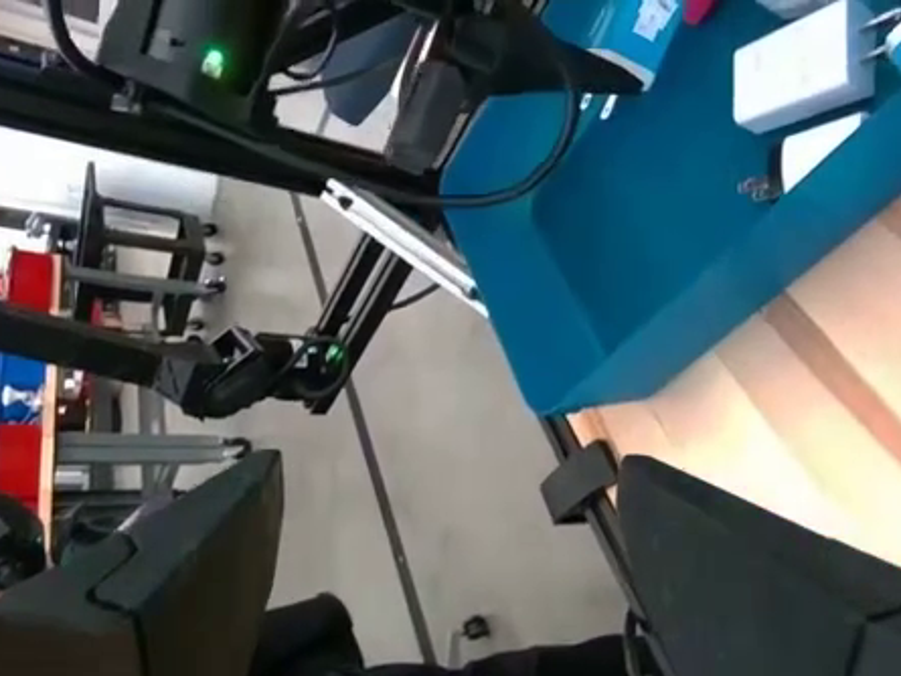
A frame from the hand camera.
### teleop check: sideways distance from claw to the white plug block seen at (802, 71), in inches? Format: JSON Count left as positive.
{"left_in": -6.2}

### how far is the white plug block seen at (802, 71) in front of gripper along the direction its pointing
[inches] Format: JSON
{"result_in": 7.8}

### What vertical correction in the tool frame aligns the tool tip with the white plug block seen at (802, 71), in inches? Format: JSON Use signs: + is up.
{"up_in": 3.0}

